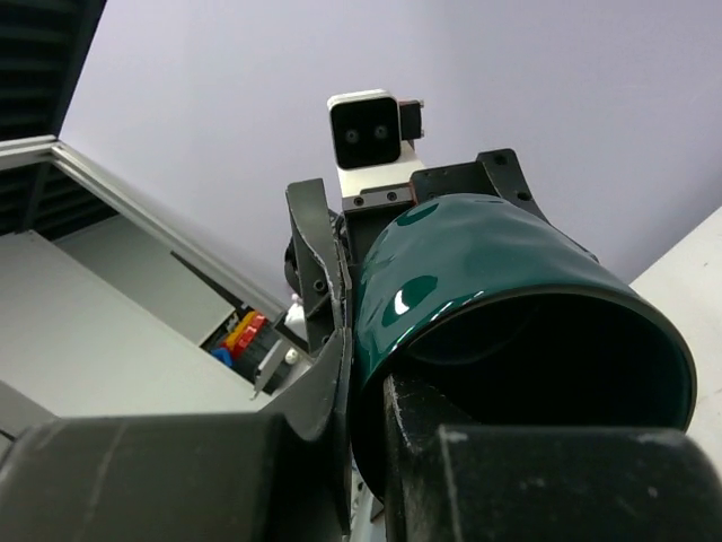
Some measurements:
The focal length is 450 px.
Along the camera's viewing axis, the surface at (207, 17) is 69.0 centimetres out.
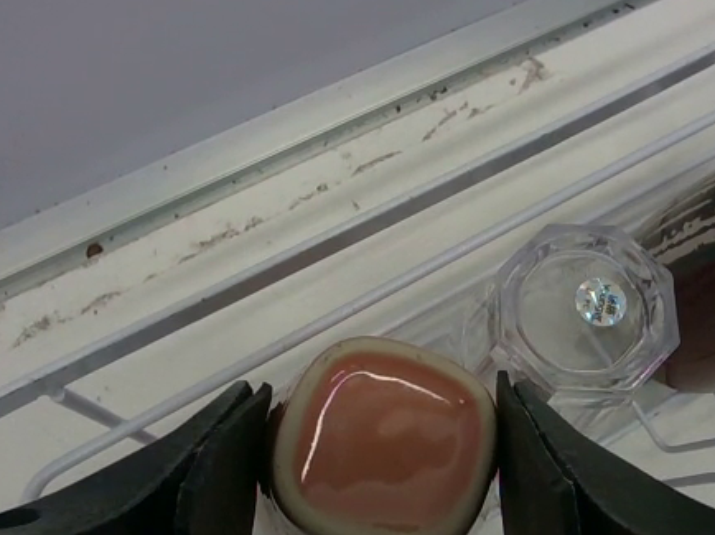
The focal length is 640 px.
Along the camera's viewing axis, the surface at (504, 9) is 31.4 centimetres out.
